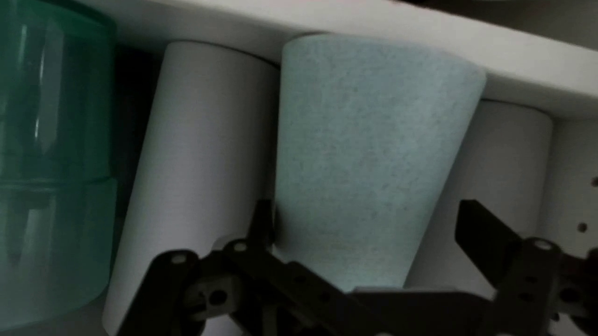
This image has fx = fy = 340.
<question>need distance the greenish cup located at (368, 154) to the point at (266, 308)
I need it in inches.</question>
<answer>2.6 inches</answer>
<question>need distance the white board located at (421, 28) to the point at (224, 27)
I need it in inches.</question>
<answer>3.1 inches</answer>
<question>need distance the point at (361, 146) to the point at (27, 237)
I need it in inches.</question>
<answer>5.8 inches</answer>
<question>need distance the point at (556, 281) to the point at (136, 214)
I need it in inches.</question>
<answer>7.5 inches</answer>
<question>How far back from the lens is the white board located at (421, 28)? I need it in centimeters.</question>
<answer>12.9 centimeters</answer>
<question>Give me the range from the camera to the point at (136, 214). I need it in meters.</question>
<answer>0.194 meters</answer>
